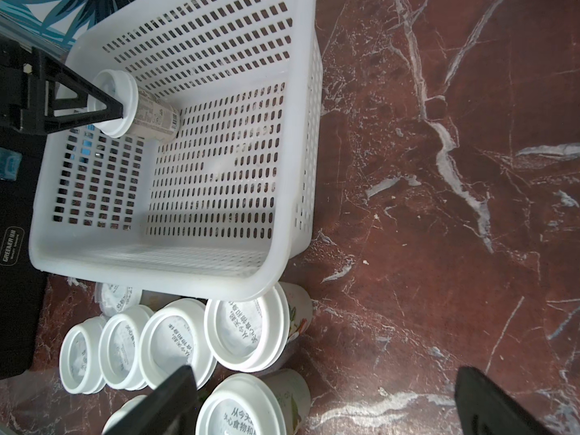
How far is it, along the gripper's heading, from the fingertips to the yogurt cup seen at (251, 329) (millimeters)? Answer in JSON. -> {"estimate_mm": 95}
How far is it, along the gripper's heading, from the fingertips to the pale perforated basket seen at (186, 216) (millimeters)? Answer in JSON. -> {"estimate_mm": 255}
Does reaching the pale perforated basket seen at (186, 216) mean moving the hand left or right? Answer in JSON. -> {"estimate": "left"}
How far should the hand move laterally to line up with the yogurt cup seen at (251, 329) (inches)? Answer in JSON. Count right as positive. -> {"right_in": -2.3}
